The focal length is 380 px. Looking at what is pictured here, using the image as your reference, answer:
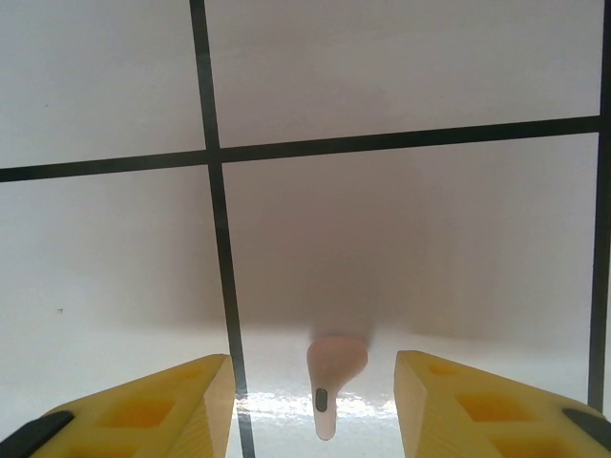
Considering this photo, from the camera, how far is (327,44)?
0.095m

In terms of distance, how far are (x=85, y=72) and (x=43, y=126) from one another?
0.020m

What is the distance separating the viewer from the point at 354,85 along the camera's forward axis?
96 millimetres

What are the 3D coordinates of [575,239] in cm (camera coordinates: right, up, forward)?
(7.0, -0.2, 9.6)

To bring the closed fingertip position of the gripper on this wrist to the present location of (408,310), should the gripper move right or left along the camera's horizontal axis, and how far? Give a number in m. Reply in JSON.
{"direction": "right", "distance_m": 0.026}

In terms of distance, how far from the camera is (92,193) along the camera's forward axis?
0.109 meters

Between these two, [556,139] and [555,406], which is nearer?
[555,406]

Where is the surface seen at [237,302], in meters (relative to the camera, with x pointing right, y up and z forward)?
(-0.020, -0.020, 0.110)

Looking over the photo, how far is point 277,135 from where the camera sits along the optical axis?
100 mm

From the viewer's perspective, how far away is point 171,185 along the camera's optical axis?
0.347 ft

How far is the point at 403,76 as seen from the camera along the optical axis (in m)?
0.095

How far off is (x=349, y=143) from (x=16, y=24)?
0.097 m

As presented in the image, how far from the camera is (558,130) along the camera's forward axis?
3.65 inches

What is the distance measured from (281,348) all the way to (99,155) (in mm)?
76

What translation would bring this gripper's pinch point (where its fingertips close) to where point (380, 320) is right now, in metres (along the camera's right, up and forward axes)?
(0.019, 0.010, 0.013)

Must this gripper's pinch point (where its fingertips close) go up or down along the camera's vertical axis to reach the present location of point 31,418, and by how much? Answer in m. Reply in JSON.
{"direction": "down", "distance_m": 0.027}

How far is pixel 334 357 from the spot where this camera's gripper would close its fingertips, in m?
0.015

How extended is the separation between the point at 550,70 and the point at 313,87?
58 mm

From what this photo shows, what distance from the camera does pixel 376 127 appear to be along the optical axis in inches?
3.83

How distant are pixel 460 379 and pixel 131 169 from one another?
3.87 inches

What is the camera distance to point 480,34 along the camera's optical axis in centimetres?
9.1

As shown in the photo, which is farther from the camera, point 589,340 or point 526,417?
point 589,340

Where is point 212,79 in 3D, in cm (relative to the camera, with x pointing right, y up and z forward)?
(-2.5, 4.1, 10.0)

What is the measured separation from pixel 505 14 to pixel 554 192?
0.148ft

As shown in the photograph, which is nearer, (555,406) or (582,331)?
(555,406)
